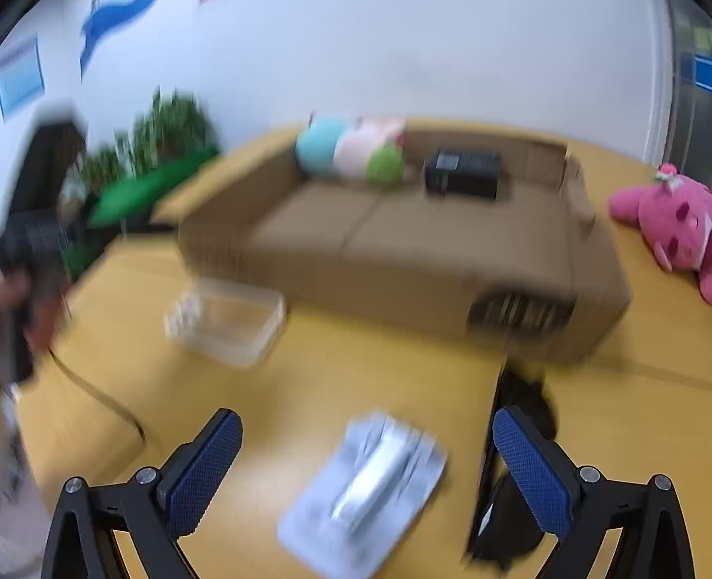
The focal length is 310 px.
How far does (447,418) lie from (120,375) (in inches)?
13.58

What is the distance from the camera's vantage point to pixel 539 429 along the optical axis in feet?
0.525

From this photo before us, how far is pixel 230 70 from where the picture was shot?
89.8cm

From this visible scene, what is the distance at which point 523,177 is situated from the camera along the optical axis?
1.335 feet

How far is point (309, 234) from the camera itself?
0.374 metres

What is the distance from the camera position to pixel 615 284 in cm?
16.2

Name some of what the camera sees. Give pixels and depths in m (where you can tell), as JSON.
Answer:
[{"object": "green plant", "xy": [172, 129], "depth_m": 0.980}, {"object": "clear plastic tray", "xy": [227, 323]}, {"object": "small black box", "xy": [462, 173], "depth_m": 0.360}, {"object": "silvery blister pack", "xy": [370, 496], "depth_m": 0.140}, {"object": "shallow cardboard box", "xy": [396, 283], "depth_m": 0.205}, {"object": "pink plush", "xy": [672, 223]}]

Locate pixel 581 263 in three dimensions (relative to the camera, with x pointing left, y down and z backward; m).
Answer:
(-0.220, -0.031, -0.241)

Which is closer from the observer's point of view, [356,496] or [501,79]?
[356,496]

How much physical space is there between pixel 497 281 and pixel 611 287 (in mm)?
106

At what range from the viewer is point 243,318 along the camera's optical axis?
0.961ft

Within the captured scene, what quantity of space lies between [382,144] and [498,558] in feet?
1.486

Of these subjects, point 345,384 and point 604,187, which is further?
point 604,187

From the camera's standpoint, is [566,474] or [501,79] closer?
[566,474]

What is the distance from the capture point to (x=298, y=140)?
45.8 cm

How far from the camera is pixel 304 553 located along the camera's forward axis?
128 mm

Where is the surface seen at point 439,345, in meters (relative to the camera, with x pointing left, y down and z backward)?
(-0.067, 0.044, -0.234)

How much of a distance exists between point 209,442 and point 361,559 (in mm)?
121
